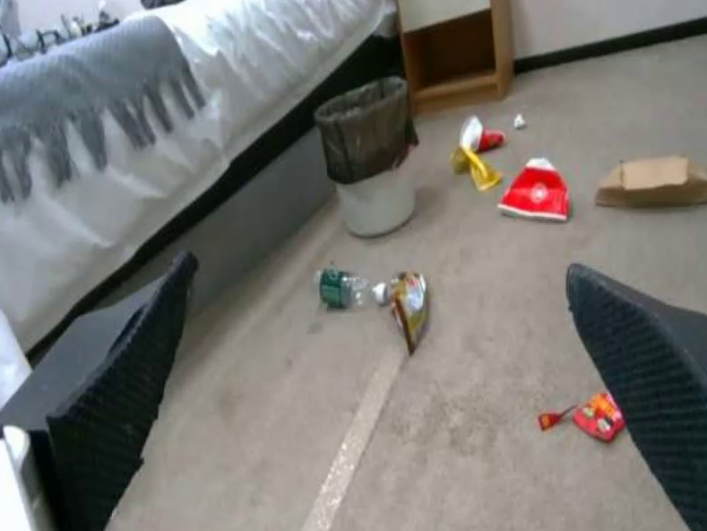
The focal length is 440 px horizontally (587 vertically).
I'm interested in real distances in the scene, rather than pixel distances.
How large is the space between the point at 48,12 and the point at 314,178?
2.260 m

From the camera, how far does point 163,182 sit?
916 millimetres

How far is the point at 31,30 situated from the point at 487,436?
3085 millimetres

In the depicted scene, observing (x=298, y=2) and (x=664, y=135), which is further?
(x=298, y=2)

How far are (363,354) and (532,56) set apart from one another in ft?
5.090

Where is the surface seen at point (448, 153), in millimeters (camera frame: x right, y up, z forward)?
(316, 278, 1474)

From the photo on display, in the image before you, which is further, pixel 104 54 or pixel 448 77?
pixel 448 77

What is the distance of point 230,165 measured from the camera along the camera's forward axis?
3.676ft

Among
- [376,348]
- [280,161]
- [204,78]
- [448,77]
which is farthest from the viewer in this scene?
[448,77]

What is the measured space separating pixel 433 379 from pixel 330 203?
80.5 centimetres

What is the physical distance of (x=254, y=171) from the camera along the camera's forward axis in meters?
1.224

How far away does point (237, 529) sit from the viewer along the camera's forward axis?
609 millimetres

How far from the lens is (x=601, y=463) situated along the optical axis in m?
0.530

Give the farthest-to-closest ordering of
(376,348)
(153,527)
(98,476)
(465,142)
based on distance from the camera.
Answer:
1. (465,142)
2. (376,348)
3. (153,527)
4. (98,476)

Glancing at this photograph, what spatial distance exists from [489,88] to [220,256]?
3.943 feet

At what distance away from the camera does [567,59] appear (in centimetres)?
186.2

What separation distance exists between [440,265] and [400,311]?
0.760 ft

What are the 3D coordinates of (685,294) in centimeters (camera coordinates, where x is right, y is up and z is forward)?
(53.7, -3.6, 70.6)

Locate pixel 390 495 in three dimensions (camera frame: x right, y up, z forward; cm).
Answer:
(5.0, -23.3, 58.3)

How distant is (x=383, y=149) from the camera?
1080mm

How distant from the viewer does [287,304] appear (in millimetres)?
1039

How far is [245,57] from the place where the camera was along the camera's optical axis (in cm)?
111.0

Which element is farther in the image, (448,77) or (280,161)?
(448,77)
